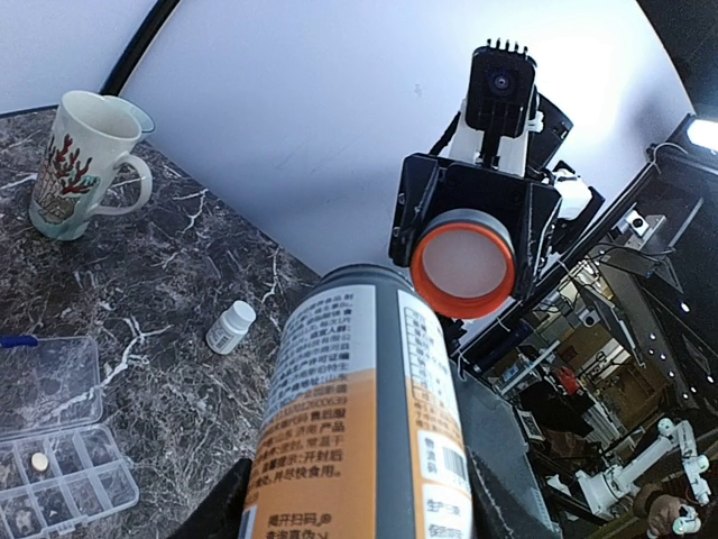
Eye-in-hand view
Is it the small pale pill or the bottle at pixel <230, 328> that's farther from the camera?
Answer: I'd go with the bottle.
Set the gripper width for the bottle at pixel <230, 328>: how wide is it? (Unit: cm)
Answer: About 3.3 centimetres across.
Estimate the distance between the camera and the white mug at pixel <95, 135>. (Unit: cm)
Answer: It's roughly 27.3 centimetres from the lens.
